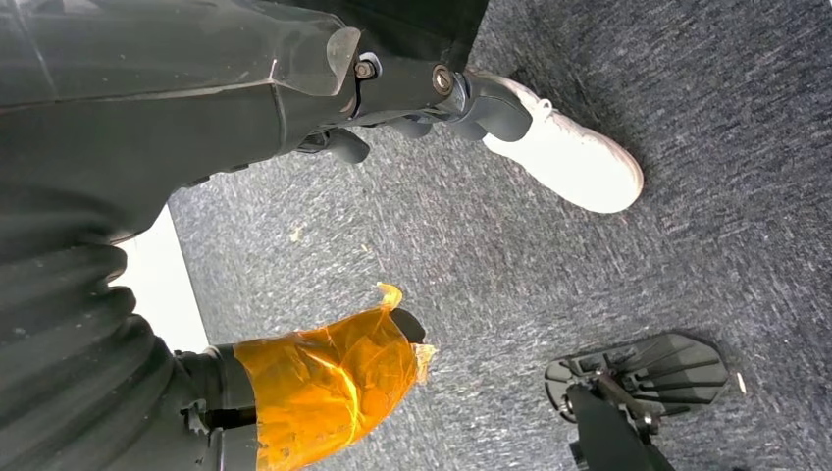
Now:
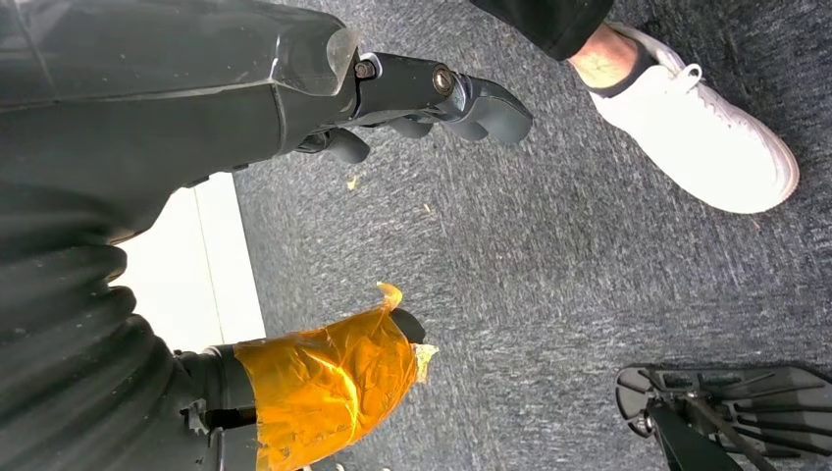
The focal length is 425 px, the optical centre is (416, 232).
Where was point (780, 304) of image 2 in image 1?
[653, 283]
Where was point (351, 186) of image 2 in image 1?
[294, 238]
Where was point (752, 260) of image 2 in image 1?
[627, 250]
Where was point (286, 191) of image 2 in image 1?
[233, 252]
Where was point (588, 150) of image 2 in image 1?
[490, 177]
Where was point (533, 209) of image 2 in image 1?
[454, 235]
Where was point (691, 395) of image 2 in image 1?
[598, 373]
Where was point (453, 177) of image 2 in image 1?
[384, 216]
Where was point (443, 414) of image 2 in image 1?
[404, 444]
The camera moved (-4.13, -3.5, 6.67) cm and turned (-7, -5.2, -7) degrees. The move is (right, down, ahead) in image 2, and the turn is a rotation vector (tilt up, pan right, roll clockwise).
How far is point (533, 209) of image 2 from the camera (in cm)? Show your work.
In image 1: (454, 235)
Lens distortion: small
Corrected for the turn = (454, 235) rotated by (7, 5.2, 7) degrees = (496, 190)
Shift in x = 496 − 533 = -37 px
Pixels from centre = 496 − 416 = 80 px
Depth = (focal length × move right − pixels from centre × move ahead) / shift = (425 × (-4.13) − 80 × 6.67) / (-37) = (-1755.25 − 533.6) / (-37) = -2288.85 / (-37) = 61.9 cm
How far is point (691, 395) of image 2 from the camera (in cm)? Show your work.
In image 1: (598, 373)
Lens distortion: small
Corrected for the turn = (598, 373) rotated by (7, 5.2, 7) degrees = (622, 345)
Shift in x = 622 − 691 = -69 px
Pixels from centre = 622 − 416 = 206 px
Depth = (focal length × move right − pixels from centre × move ahead) / shift = (425 × (-4.13) − 206 × 6.67) / (-69) = (-1755.25 − 1374.02) / (-69) = -3129.27 / (-69) = 45.4 cm
